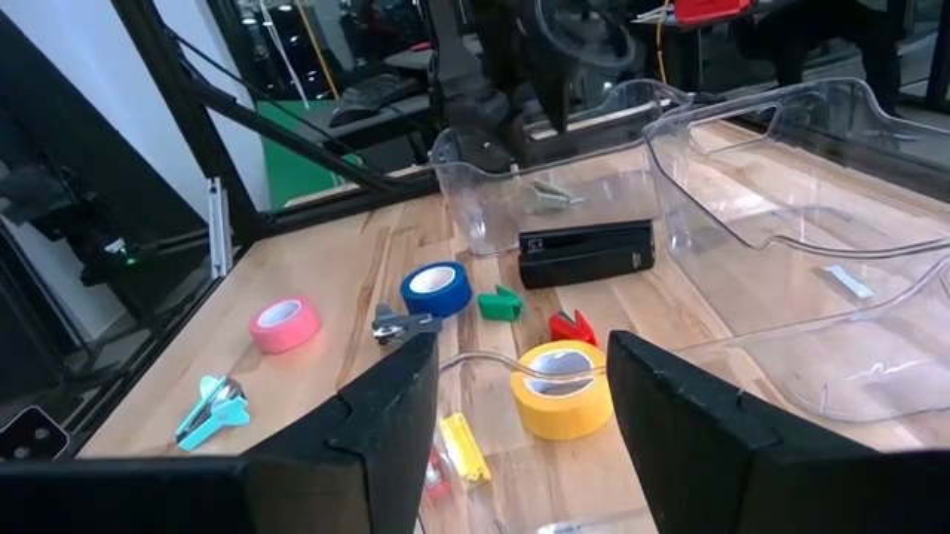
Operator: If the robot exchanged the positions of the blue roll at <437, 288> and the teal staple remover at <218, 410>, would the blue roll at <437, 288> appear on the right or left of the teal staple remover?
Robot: left
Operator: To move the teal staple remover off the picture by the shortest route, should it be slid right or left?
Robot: left
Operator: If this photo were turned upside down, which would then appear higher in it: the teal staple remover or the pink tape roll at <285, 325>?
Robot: the teal staple remover
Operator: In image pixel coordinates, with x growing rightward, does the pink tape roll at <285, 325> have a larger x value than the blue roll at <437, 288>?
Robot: no
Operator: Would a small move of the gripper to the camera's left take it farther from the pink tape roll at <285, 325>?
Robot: no
